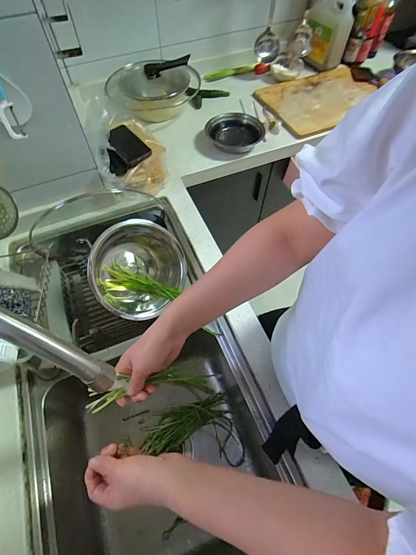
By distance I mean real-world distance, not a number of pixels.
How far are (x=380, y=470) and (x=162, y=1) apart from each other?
1.28m

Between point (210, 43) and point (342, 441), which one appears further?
point (210, 43)

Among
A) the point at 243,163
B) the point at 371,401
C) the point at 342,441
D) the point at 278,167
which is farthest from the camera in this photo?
the point at 278,167

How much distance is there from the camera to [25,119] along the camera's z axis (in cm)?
51.4

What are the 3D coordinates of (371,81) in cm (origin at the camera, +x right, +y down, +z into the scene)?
(61.6, -74.1, 109.3)

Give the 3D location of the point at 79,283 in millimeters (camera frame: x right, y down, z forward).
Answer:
(-349, 13, 774)

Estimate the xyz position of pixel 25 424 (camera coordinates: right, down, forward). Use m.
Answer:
(-0.330, 0.263, 0.523)

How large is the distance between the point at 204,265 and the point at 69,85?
872 mm

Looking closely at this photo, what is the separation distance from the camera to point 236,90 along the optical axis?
1.09 metres

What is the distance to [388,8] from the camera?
111.2 centimetres

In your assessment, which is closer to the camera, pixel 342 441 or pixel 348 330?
pixel 348 330

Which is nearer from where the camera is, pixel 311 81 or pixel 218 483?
pixel 218 483

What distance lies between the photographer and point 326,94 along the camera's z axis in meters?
1.04

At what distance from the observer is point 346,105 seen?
1.00m

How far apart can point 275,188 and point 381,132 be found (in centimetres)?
91.2

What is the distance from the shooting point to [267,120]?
0.96 meters

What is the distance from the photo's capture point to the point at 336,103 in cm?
101.0

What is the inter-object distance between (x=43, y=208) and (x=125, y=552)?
30.33 inches

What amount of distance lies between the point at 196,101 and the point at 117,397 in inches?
38.41

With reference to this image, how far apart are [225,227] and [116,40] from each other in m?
0.76

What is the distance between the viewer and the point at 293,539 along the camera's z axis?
28.1cm

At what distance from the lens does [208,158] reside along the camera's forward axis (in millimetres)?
870

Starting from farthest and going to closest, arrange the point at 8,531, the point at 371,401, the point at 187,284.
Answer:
1. the point at 187,284
2. the point at 8,531
3. the point at 371,401
